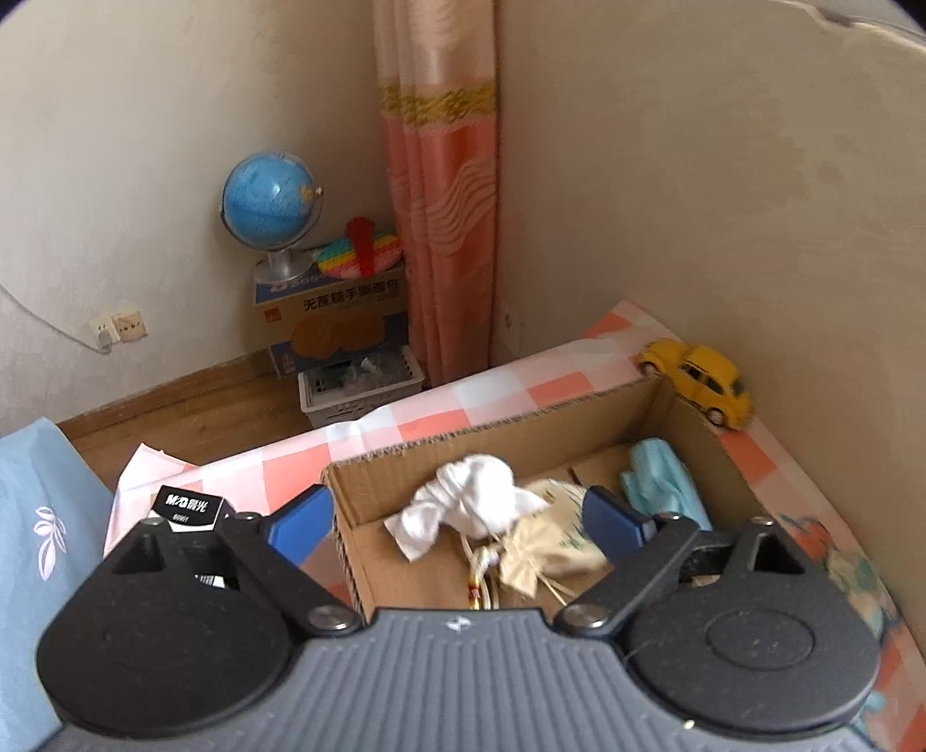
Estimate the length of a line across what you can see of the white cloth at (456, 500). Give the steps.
Actual span ~ 4.6 cm
Opposite edges: (437, 469), (480, 538)
Span in the image = sqrt((480 - 437)**2 + (538 - 469)**2) = 81 px
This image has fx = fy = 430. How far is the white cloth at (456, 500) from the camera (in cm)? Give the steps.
Distance = focal length * actual span / span in the image = 430 * 4.6 / 81 = 24.4 cm
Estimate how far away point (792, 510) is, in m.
0.261
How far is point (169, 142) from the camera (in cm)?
68.5
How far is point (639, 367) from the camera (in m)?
0.380
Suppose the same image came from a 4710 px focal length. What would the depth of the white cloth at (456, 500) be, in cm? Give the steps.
Distance = focal length * actual span / span in the image = 4710 * 4.6 / 81 = 267.5 cm
